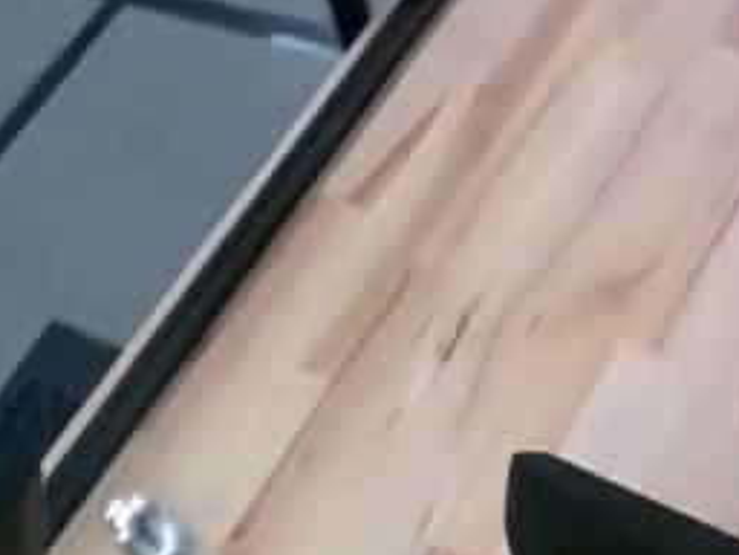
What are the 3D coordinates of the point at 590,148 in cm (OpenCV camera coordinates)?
(13.2, -7.8, 62.2)

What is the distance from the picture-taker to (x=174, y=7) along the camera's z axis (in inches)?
89.22

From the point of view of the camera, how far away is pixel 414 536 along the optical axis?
50.2 centimetres

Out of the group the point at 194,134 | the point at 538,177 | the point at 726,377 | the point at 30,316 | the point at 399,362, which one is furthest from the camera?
the point at 194,134

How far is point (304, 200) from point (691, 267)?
0.797 ft

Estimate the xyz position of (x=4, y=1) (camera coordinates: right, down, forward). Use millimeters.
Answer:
(-997, -758, 2462)

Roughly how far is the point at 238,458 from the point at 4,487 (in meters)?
0.468

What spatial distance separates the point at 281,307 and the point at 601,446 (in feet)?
0.689

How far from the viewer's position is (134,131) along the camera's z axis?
2033mm

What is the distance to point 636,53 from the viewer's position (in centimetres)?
65.8

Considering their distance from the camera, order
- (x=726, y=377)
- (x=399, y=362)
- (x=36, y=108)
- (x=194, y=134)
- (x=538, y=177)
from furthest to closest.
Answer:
(x=36, y=108)
(x=194, y=134)
(x=538, y=177)
(x=399, y=362)
(x=726, y=377)

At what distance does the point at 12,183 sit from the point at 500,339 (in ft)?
5.692

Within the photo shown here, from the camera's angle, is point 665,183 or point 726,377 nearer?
point 726,377

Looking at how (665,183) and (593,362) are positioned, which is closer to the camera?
(593,362)

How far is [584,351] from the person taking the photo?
21.45 inches

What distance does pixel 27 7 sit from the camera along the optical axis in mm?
2424

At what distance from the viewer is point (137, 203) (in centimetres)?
190.6

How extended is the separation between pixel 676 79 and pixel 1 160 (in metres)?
1.793

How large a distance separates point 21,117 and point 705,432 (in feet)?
6.542

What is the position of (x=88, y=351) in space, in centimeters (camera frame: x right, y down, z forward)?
(-30.4, 7.9, 97.4)

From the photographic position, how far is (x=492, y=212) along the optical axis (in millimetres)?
611

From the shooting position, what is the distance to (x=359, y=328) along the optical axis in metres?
0.584

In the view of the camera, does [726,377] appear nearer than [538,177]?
Yes
